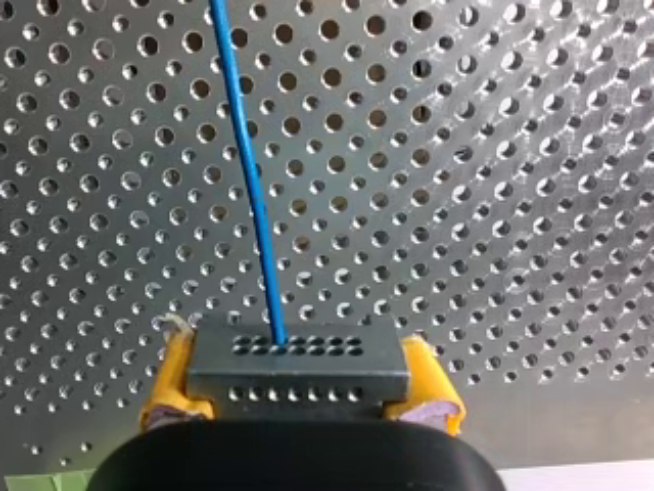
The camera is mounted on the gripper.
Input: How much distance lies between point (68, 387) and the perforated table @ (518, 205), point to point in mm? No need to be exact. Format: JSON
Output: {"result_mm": 257}
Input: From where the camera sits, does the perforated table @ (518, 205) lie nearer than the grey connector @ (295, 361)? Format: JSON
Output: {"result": false}
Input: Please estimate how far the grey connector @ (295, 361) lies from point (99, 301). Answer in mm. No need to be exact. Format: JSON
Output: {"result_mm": 220}
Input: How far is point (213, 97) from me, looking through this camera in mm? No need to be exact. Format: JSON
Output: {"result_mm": 272}
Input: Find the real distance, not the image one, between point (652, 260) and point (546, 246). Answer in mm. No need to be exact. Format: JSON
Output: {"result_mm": 54}
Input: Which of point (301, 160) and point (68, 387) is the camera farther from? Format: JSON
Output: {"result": "point (68, 387)"}
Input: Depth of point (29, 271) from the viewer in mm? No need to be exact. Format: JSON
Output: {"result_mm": 302}
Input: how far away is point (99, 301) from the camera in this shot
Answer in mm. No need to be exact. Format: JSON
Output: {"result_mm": 310}
